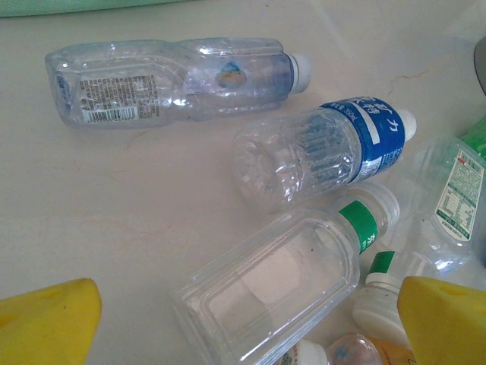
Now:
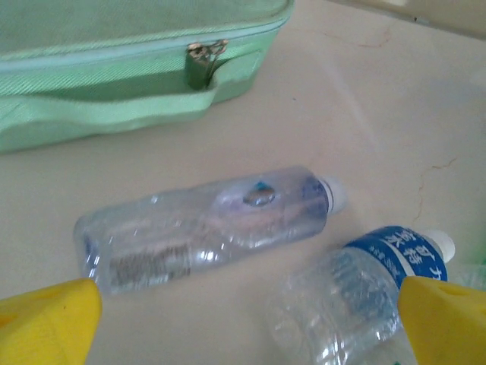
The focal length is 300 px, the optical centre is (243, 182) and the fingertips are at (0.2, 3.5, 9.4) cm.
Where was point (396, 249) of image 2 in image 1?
[356, 104]
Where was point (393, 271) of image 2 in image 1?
[351, 116]
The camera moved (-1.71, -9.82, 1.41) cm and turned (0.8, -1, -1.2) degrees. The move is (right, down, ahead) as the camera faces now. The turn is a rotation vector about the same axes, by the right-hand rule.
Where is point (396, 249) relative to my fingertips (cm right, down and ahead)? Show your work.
Same point in image 1: (356, 104)
Lens distortion: small
Corrected for the turn = (356, 104) rotated by (-0.8, 1, 1.2) degrees = (363, 110)
Parallax in y = 110 - 249 = -139 px
Pixels from centre = 110 - 182 = -72 px
Depth = (focal length * move down - pixels from centre * move ahead) / parallax = (300 * (-9.82) - (-72) * 1.41) / (-139) = (-2946 - (-101.52)) / (-139) = -2844.48 / (-139) = 20.5 cm
Right of the camera: about 10.6 cm
Down from the camera: about 4.7 cm
From the fingertips = (right, down, depth) - fingertips = (10.6, 4.7, 20.5) - (0.2, 3.5, 9.4) = (10.4, 1.2, 11.1) cm
Would closing now pinch that exact spot? no
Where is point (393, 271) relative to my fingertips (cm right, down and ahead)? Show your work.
Same point in image 1: (351, 116)
Lens distortion: small
Corrected for the turn = (351, 116) rotated by (-0.8, 1, 1.2) degrees = (358, 122)
Parallax in y = 122 - 271 = -149 px
Pixels from centre = 122 - 182 = -60 px
Depth = (focal length * move down - pixels from centre * move ahead) / parallax = (300 * (-9.82) - (-60) * 1.41) / (-149) = (-2946 - (-84.6)) / (-149) = -2861.4 / (-149) = 19.2 cm
Right of the camera: about 9.7 cm
Down from the camera: about 5.8 cm
From the fingertips = (right, down, depth) - fingertips = (9.7, 5.8, 19.2) - (0.2, 3.5, 9.4) = (9.5, 2.3, 9.8) cm
Would closing now pinch that exact spot? no
